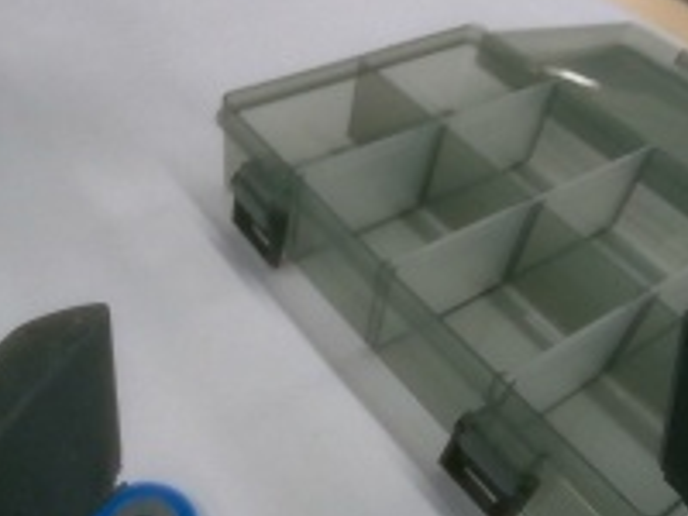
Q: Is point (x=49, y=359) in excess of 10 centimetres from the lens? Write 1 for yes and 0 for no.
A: 0
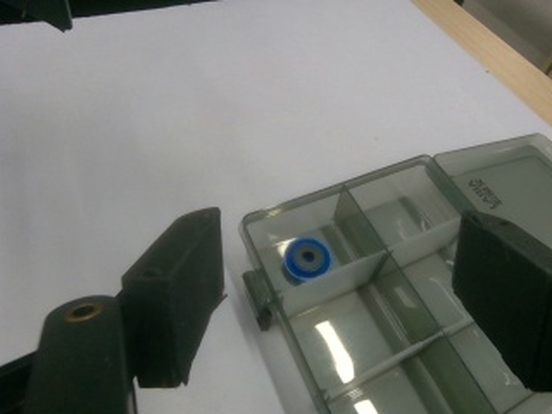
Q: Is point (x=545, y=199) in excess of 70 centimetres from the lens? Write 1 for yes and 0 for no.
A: 0
